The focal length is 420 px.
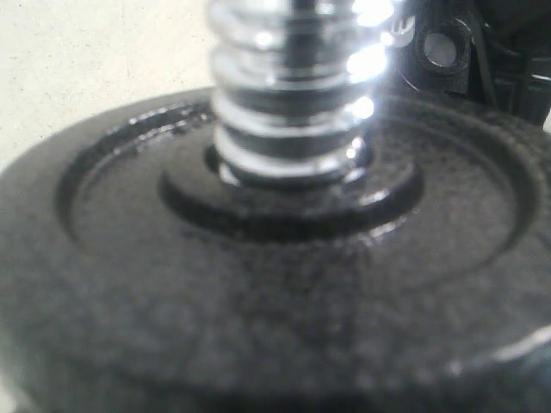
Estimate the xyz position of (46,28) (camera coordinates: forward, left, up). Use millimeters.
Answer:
(312, 166, 116)

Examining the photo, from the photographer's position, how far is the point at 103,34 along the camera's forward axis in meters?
0.312

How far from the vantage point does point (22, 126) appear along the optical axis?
0.305 m

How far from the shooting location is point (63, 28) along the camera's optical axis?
0.312 meters

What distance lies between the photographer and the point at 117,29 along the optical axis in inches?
12.30

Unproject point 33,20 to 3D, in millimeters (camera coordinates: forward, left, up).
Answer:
(312, 176, 122)

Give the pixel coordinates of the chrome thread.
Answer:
[293,95]

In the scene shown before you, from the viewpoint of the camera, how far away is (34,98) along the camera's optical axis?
0.307m

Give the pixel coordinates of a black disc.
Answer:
(284, 285)

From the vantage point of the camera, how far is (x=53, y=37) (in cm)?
31.1

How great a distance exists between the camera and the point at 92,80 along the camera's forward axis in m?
0.308

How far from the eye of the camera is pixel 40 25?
12.28 inches
